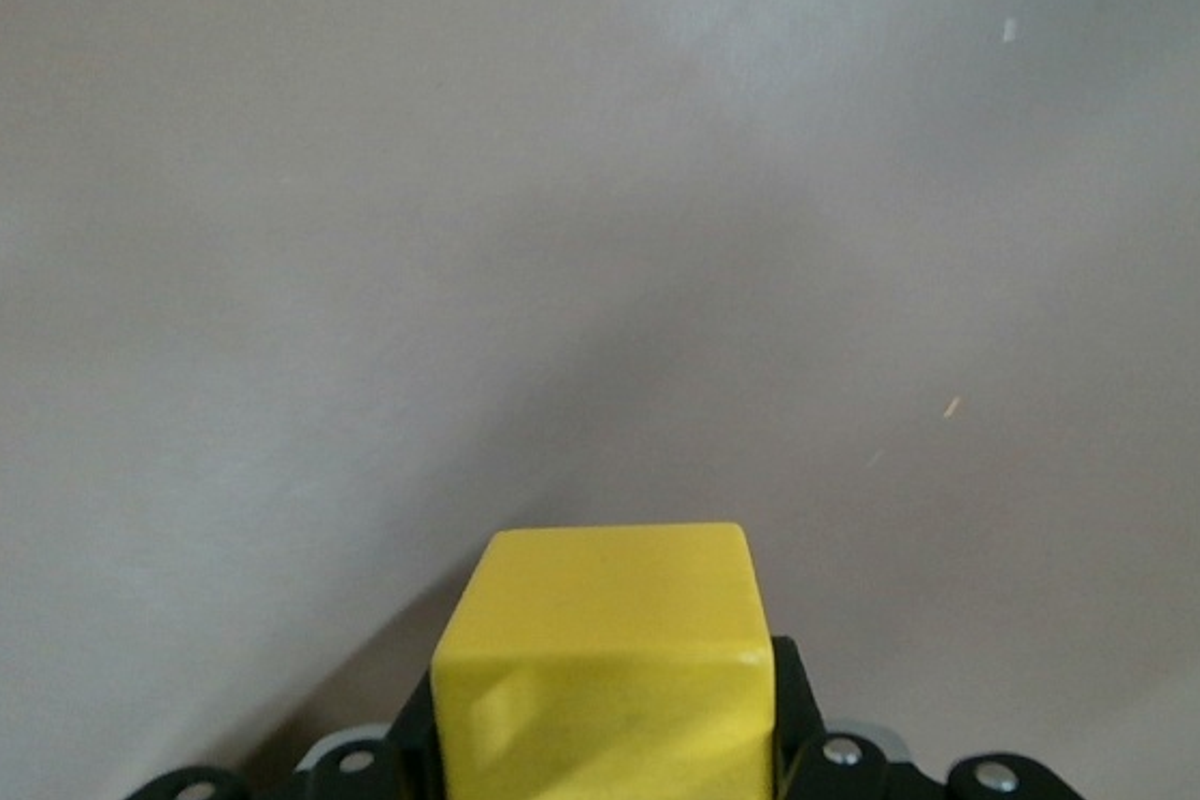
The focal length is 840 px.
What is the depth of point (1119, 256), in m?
0.386
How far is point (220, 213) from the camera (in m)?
0.386
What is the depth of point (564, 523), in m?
0.430
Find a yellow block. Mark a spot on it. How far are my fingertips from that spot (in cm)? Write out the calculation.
Where the fingertips would meet: pixel (619, 676), depth ≈ 16.4 cm
Yellow block: pixel (605, 669), depth ≈ 12.5 cm
Ahead = object depth - fingertip depth = 12.5 - 16.4 = -3.9 cm
Right of the fingertips ≈ 0.1 cm
Down from the fingertips ≈ -1.5 cm
Straight-line distance = √(ahead² + right² + down²) = √((-3.9)² + 0.1² + (-1.5)²) = 4.2 cm
